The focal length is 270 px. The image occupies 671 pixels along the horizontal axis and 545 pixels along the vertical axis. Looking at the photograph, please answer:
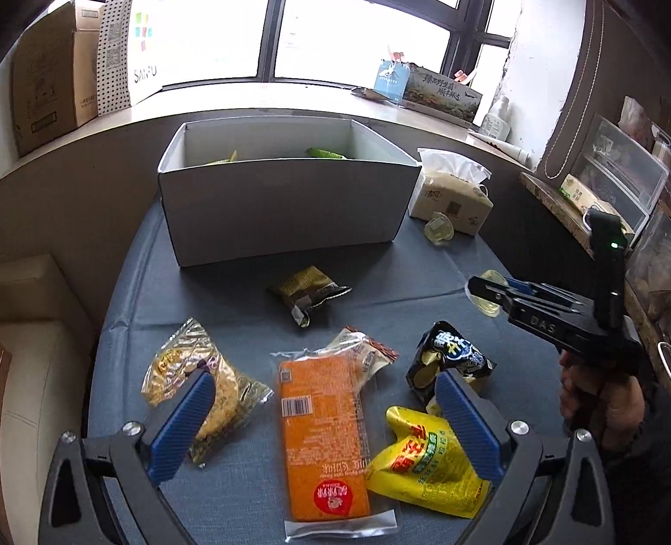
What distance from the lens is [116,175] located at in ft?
1.156

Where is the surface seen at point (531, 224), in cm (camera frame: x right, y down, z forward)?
(67.4, -18.1, 73.0)

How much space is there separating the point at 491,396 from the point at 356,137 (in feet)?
1.416

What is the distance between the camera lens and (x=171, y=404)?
0.073 m

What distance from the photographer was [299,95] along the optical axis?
527mm

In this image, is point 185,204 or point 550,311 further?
point 185,204

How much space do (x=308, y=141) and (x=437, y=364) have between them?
393 millimetres

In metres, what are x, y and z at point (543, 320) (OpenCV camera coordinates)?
(0.147, 0.030, 0.144)

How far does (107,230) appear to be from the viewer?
416 millimetres

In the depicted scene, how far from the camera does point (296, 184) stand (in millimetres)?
258

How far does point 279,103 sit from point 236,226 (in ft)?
1.016

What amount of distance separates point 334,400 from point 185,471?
0.131m

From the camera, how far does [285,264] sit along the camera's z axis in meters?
0.305

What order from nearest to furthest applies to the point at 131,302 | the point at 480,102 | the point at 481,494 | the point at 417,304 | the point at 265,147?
the point at 481,494 → the point at 131,302 → the point at 417,304 → the point at 265,147 → the point at 480,102

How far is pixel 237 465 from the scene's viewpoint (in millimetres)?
150

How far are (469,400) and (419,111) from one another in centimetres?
88.1

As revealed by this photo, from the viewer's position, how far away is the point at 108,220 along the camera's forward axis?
0.403 metres

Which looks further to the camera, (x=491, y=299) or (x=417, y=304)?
(x=417, y=304)

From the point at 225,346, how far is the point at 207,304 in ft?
0.175

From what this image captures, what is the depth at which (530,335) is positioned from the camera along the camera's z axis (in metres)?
0.301

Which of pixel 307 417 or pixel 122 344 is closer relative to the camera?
pixel 307 417

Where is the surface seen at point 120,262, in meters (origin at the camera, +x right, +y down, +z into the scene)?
(-0.503, -0.035, 0.478)

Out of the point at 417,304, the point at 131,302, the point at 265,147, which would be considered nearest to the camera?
the point at 131,302
